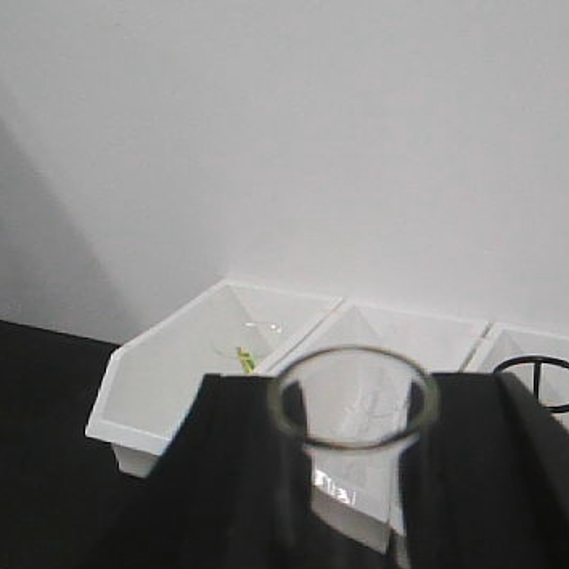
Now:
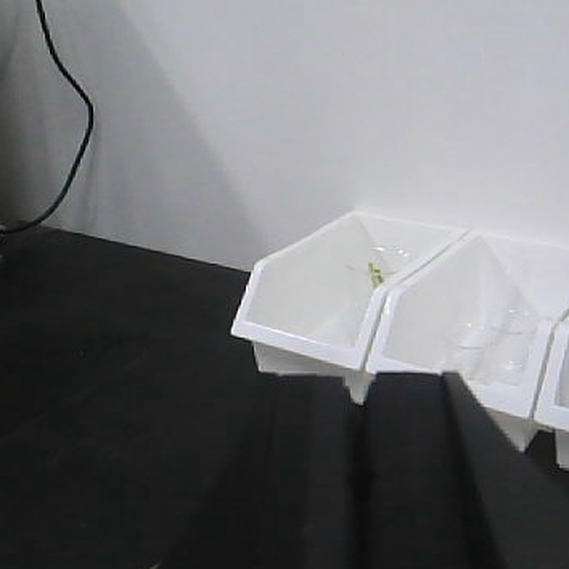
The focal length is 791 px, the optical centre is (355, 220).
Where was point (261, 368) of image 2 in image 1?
[122, 469]
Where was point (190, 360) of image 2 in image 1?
[44, 461]
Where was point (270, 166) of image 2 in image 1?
[134, 234]
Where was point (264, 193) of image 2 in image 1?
[128, 262]
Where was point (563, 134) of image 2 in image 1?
[433, 204]
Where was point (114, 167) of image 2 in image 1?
out of view
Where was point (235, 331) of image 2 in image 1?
[90, 432]
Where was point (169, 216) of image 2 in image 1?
[26, 286]
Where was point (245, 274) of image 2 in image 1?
[111, 347]
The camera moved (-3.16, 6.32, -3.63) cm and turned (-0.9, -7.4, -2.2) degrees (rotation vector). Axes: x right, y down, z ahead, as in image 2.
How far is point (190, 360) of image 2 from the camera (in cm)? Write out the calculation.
Match in image 1: (44, 461)
Lens distortion: small
With the camera's turn undone = (44, 461) rotated by (0.9, 7.4, 2.2) degrees = (150, 428)
Disparity in y = 428 - 360 = 68 px
Pixels from centre = 428 - 220 = 208 px
Depth = (focal length * move down - pixels from centre * move ahead) / disparity = (791 * 6.32 - 208 * (-3.63)) / 68 = (4999.12 - (-755.04)) / 68 = 5754.16 / 68 = 84.6 cm
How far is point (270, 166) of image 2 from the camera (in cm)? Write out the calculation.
Match in image 1: (134, 234)
Lens distortion: small
With the camera's turn undone = (134, 234) rotated by (0.9, 7.4, 2.2) degrees = (241, 215)
Disparity in y = 215 - 166 = 49 px
Pixels from centre = 215 - 220 = -5 px
Depth = (focal length * move down - pixels from centre * move ahead) / disparity = (791 * 6.32 - (-5) * (-3.63)) / 49 = (4999.12 - 18.15) / 49 = 4980.97 / 49 = 101.7 cm
